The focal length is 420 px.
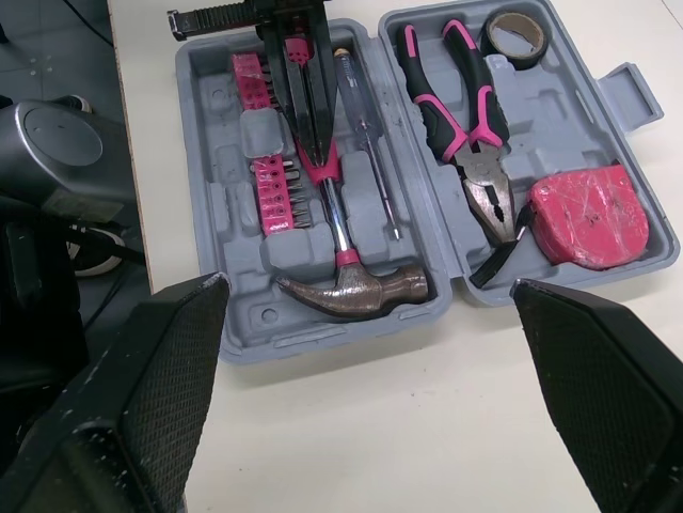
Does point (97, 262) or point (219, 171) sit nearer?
point (219, 171)

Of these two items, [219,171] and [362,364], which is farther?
[219,171]

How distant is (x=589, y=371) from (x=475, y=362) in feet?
0.475

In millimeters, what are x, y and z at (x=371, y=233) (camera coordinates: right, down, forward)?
(14, -12, 213)

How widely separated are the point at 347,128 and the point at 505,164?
0.299ft

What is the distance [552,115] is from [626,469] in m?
0.239

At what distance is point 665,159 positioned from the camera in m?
0.255

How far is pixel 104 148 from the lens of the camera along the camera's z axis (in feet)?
1.100

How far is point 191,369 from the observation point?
0.076m

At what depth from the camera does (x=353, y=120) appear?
24.1 cm

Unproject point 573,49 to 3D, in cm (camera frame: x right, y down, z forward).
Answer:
(14.1, -12.8, 25.5)

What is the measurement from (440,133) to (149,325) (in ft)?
0.662

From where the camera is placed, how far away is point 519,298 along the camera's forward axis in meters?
0.102

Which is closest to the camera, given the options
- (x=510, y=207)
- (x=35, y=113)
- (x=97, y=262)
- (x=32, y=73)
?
(x=510, y=207)

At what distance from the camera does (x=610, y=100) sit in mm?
242

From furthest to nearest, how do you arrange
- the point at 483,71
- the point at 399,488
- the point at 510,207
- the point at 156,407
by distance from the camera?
1. the point at 483,71
2. the point at 510,207
3. the point at 399,488
4. the point at 156,407

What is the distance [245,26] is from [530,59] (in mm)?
173

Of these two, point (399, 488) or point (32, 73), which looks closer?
point (399, 488)

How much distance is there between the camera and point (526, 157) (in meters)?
0.235

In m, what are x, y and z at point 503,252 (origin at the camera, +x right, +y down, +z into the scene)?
(0.082, -0.003, 0.216)

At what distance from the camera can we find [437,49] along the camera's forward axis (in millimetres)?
267

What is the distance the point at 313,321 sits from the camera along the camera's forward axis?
21.0 centimetres

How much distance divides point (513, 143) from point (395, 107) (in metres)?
0.072
